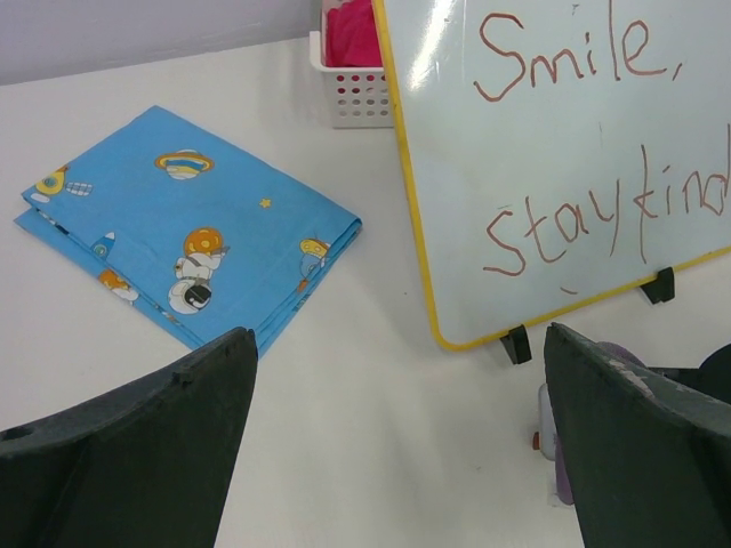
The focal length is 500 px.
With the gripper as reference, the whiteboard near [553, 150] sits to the right.
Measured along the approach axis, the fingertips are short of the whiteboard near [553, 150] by 0.215 meters.
